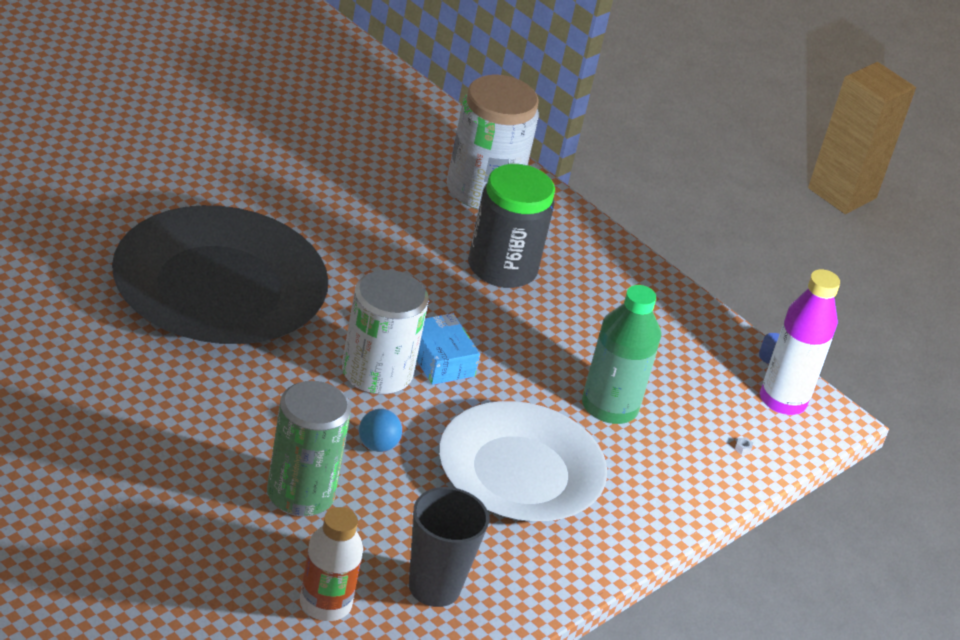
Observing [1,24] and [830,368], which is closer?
[1,24]

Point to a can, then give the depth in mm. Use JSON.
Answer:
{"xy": [384, 331], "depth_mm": 2227}

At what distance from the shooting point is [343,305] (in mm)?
2383

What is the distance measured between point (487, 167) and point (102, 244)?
0.435m

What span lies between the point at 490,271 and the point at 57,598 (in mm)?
650

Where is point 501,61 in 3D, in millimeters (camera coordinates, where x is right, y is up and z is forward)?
(35, 418, 3638)

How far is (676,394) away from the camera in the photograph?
7.760 feet

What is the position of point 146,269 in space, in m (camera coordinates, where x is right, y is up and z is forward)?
(-0.350, 0.053, 2.359)

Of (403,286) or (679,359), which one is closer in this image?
(403,286)

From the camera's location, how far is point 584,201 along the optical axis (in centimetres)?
259.7

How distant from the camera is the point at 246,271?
2.392m

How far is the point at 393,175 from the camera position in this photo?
2572 millimetres

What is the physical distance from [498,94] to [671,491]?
514mm

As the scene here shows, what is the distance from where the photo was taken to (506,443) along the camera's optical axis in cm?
225.7

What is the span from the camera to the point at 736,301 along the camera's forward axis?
3988 mm

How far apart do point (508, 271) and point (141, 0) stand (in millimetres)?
649

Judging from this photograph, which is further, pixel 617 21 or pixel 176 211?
pixel 617 21

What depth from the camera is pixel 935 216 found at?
429.2 centimetres

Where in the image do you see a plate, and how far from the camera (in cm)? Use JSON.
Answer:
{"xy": [523, 460], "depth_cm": 224.3}
